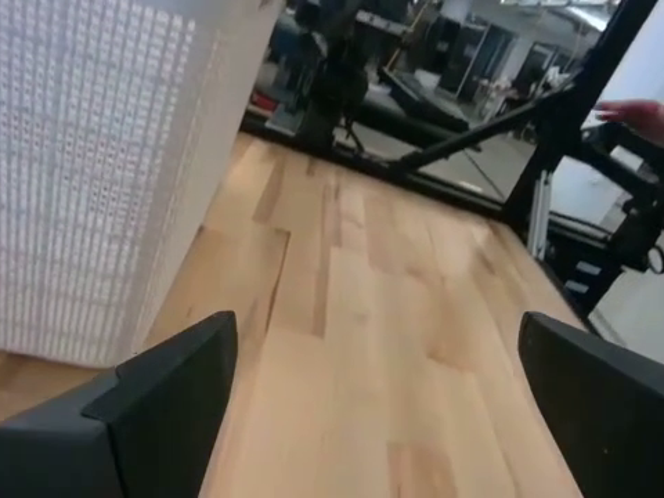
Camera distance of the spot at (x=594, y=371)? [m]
0.078 meters or so.

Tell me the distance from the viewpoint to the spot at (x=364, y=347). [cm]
Depth: 37.3 centimeters.

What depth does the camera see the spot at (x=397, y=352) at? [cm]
About 38.4 centimeters.

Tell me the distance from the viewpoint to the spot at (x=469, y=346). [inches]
Estimated at 16.8 inches.

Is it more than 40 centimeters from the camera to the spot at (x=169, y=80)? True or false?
False

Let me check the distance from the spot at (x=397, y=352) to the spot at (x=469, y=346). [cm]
About 8.6 centimeters, straight-line.

